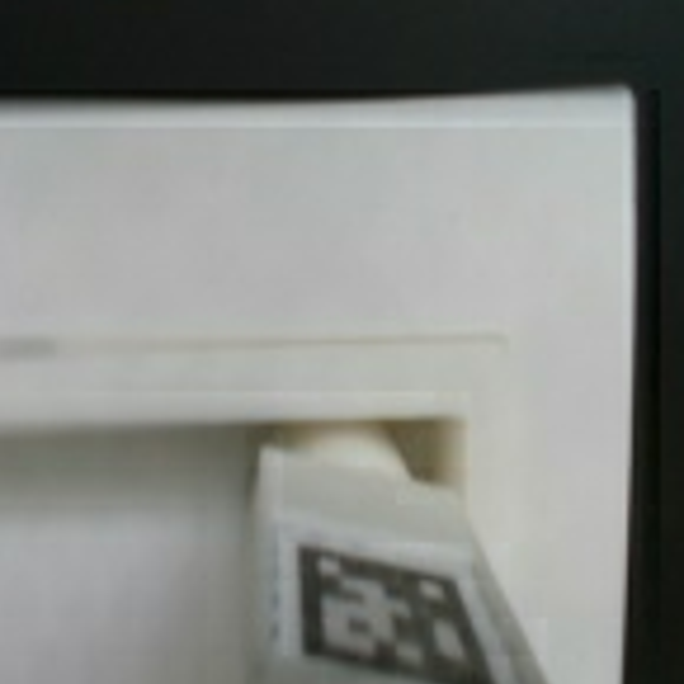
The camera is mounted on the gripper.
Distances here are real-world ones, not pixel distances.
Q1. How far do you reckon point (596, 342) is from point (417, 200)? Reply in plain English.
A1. roughly 0.030 m

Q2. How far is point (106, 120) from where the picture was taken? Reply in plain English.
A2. Looks like 0.108 m.

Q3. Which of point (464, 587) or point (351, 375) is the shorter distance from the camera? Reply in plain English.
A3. That would be point (464, 587).

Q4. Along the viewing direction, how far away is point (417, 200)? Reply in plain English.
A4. 0.112 m.

